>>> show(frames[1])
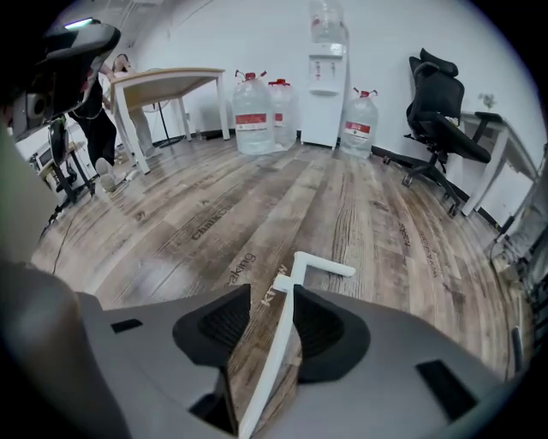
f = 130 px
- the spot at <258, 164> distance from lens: 25 in.
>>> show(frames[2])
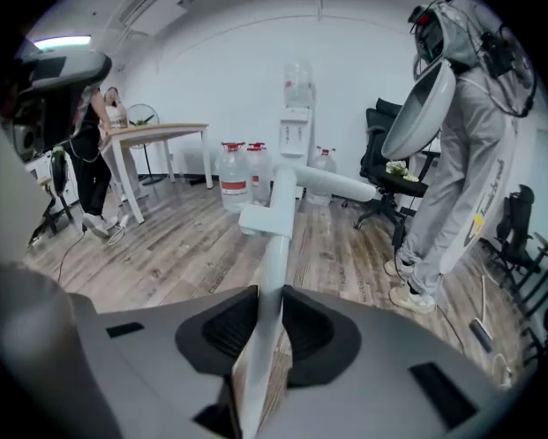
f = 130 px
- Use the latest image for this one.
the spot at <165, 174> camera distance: 82 in.
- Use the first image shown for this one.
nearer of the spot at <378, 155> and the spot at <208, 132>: The spot at <378, 155>.
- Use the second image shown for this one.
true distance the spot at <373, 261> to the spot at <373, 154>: 36 in.
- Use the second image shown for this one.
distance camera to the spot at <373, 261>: 26 in.
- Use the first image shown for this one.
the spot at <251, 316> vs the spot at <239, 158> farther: The spot at <239, 158>.
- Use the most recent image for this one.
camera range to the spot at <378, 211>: 39 in.
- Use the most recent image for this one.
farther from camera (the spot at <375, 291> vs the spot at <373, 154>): The spot at <373, 154>.
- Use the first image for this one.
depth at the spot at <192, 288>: 8 in.
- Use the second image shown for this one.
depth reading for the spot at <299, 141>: 42 in.
